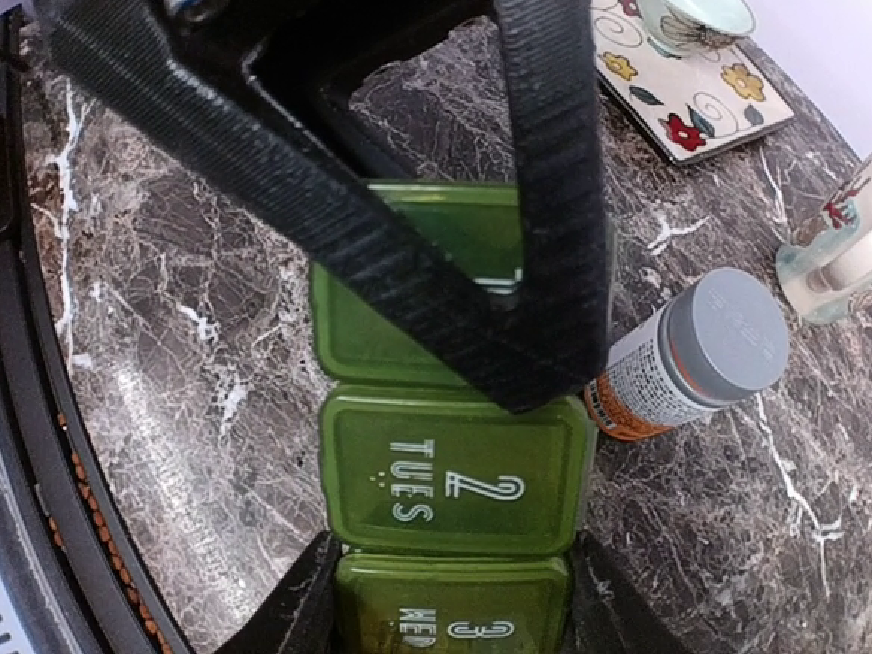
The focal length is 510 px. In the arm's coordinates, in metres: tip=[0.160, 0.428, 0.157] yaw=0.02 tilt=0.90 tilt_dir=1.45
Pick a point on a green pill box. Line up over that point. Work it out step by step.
Green pill box: pixel (400, 605)
Spot straight below the gripper: (453, 556)
Offset right in the picture ≈ -0.011 m
Offset up in the picture ≈ -0.008 m
Picture right, in the arm's axes = (cos(yaw), sin(yaw)) = (cos(0.02), sin(0.02)) = (1.000, 0.020)
Picture up, in the arm's axes = (-sin(yaw), cos(yaw)) = (-0.020, 1.000)
Move = offset right × picture right + offset up × picture up = -0.011 × (1.000, 0.020) + (-0.008) × (-0.020, 1.000) = (-0.011, -0.008) m
New position = tip + move = (0.160, 0.428) + (-0.011, -0.008) = (0.149, 0.420) m
Length of the move = √((-0.011)² + (-0.008)²) = 0.014 m
Lined up before the move (within 0.02 m)? 0.014 < 0.02, so yes
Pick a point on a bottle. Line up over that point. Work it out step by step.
Bottle: pixel (712, 348)
Spot straight below the gripper: (453, 556)
Offset right in the picture ≈ 0.102 m
Offset up in the picture ≈ 0.062 m
Picture right, in the arm's axes = (cos(yaw), sin(yaw)) = (cos(0.02), sin(0.02)) = (1.000, 0.020)
Picture up, in the arm's axes = (-sin(yaw), cos(yaw)) = (-0.020, 1.000)
Move = offset right × picture right + offset up × picture up = 0.102 × (1.000, 0.020) + 0.062 × (-0.020, 1.000) = (0.101, 0.064) m
New position = tip + move = (0.160, 0.428) + (0.101, 0.064) = (0.261, 0.492) m
Length of the move = √(0.101² + 0.064²) = 0.120 m
Lined up before the move (within 0.02 m)? 0.120 ≥ 0.02, so no
